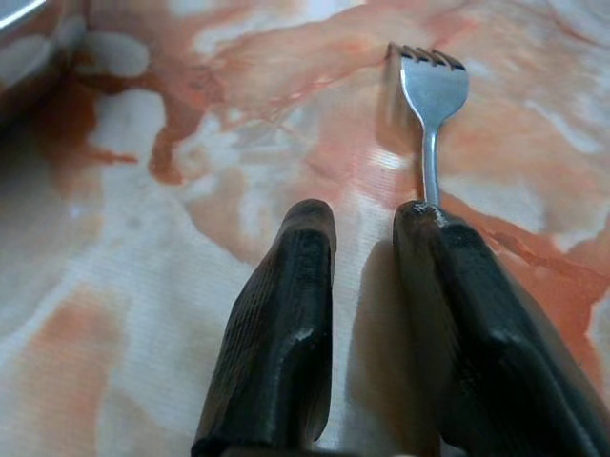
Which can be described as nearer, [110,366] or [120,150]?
[110,366]

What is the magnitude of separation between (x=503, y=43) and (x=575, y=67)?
0.119ft

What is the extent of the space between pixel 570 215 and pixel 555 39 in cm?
10.9

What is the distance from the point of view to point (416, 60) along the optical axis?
155mm

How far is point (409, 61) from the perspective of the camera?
0.15m

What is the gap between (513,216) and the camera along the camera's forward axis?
124mm

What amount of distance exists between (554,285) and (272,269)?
0.09 m

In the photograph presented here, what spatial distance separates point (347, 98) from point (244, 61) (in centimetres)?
4.2

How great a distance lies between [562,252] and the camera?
12.0 centimetres

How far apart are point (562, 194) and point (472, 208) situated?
0.04 meters

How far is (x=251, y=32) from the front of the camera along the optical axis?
153 mm

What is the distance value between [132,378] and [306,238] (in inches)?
1.99

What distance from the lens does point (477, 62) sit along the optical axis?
0.17m

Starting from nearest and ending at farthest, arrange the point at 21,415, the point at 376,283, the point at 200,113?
the point at 21,415 → the point at 376,283 → the point at 200,113

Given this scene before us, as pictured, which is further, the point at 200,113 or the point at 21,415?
the point at 200,113

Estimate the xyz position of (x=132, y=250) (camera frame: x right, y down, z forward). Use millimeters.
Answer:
(-46, 7, 101)

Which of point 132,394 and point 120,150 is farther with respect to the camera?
point 120,150

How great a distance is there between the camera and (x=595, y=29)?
0.612 ft

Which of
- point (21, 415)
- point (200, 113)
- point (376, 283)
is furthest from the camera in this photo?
point (200, 113)

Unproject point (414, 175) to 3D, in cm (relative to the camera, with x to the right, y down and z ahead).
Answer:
(3.5, -1.6, 12.5)

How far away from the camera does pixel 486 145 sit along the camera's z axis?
0.14 m

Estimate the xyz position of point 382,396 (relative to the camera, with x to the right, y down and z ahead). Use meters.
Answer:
(0.017, 0.039, 0.086)

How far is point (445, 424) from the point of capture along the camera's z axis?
0.220 feet
